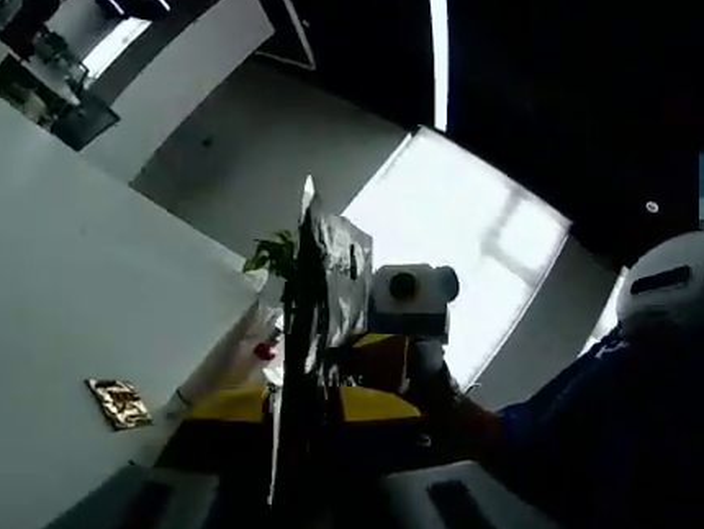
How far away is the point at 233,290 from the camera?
3.688 feet

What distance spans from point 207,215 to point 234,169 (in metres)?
0.563

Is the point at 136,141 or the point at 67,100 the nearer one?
the point at 67,100

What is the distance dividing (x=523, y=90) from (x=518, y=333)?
1.886 meters

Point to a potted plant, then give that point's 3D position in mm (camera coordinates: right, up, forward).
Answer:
[272, 256], at (-319, 31, 1366)

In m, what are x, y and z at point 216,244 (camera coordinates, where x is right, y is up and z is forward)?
(-0.704, 0.096, 1.708)

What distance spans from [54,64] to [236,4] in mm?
1971

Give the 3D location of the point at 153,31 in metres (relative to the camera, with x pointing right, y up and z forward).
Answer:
(-1.844, 2.208, 2.328)

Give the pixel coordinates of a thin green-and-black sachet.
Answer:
(302, 311)

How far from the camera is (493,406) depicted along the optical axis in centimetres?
245.3

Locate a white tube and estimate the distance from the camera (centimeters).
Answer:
(220,357), 32.7 centimeters

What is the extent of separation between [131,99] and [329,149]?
76.80 inches

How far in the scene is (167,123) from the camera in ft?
8.878

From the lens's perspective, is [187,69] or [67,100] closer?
[67,100]

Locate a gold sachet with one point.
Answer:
[118,403]

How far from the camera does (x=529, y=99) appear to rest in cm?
214.9

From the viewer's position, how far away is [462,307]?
272.8 centimetres

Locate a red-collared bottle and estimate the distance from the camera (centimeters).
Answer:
(262,351), 37.7 centimeters

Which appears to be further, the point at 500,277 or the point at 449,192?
the point at 449,192

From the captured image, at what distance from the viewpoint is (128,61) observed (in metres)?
2.255

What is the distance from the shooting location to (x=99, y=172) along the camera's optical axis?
2.917ft

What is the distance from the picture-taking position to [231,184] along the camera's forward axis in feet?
10.761
